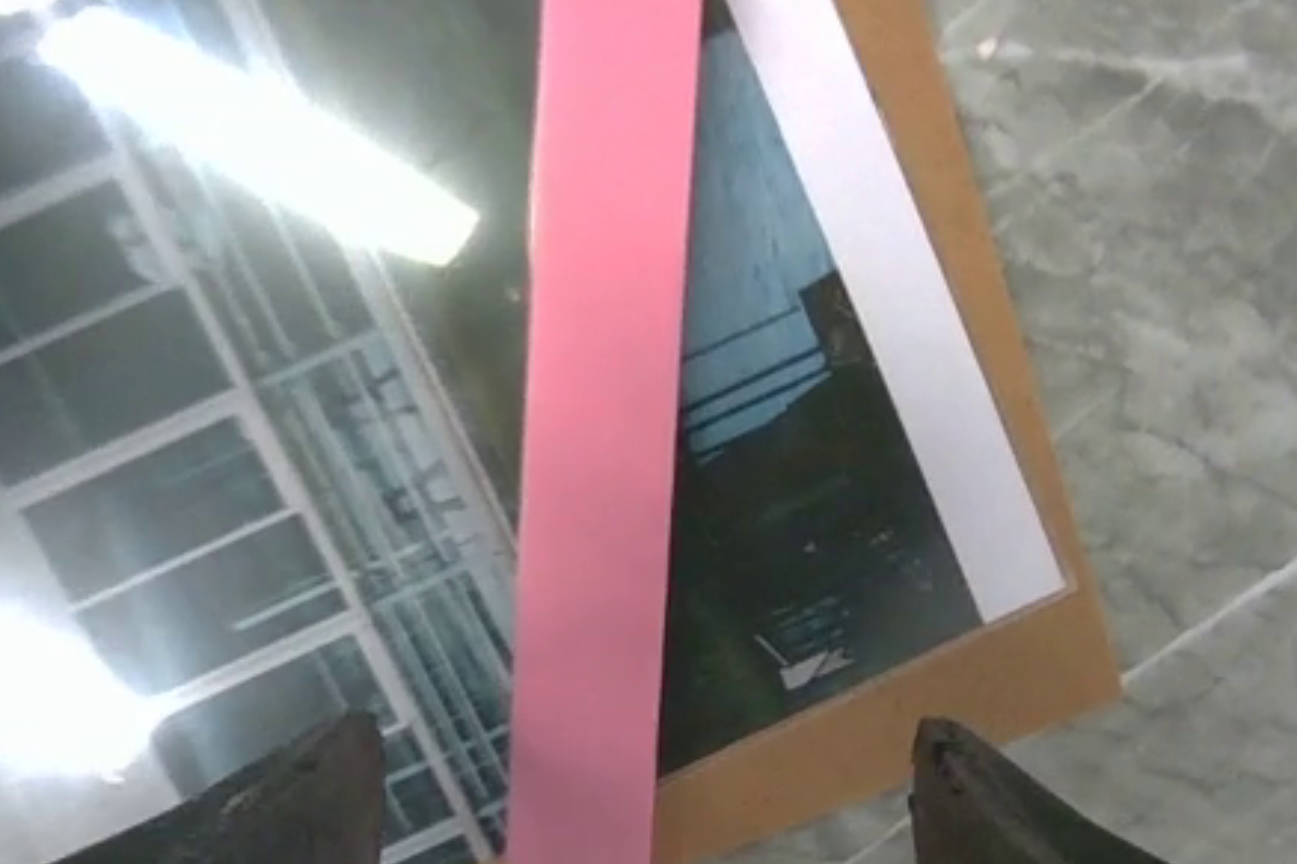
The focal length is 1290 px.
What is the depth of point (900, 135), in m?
0.192
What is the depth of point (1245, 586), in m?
0.214
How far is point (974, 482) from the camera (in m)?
0.202
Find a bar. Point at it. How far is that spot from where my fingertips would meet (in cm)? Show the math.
Where the fingertips would meet: pixel (644, 744), depth ≈ 14.9 cm
Bar: pixel (601, 559), depth ≈ 16.8 cm
Ahead = object depth - fingertip depth = 16.8 - 14.9 = 1.9 cm
Right of the fingertips ≈ -0.6 cm
Down from the fingertips ≈ -2.2 cm
Total distance = sqrt(ahead^2 + right^2 + down^2) = sqrt(1.9^2 + (-0.6)^2 + (-2.2)^2) = 3.0 cm
